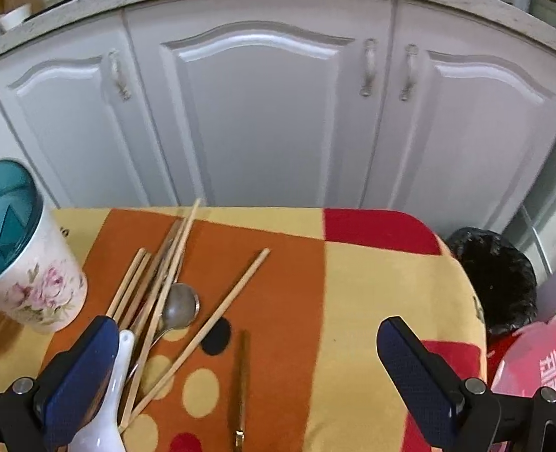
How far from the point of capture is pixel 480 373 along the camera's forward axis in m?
0.218

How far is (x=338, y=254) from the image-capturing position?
306 mm

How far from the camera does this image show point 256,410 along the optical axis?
21.0cm

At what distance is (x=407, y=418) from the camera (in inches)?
7.87

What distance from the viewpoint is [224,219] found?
33.6 centimetres

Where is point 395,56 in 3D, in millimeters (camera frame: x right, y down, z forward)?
(199, -276, 427)

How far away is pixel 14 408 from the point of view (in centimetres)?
4.5

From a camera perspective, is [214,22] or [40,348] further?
[214,22]

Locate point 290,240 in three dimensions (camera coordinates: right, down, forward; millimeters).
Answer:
(12, 14, 318)

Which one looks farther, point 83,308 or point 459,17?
point 459,17

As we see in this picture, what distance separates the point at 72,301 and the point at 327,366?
243mm

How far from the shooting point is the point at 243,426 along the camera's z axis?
20.0 centimetres

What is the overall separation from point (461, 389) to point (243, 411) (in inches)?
7.46

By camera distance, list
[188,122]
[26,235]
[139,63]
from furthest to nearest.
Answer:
[188,122] → [139,63] → [26,235]

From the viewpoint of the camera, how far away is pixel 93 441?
16.6cm

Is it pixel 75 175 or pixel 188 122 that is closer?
pixel 188 122

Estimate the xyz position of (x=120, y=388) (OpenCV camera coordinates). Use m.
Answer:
(-0.127, 0.136, 0.205)

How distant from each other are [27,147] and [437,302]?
0.967m

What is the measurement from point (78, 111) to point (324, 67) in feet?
1.718

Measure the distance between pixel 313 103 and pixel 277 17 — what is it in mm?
168

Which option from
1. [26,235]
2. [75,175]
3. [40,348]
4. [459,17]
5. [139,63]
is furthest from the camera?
[75,175]

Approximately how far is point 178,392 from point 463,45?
24.11 inches

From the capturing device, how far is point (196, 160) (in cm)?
64.4
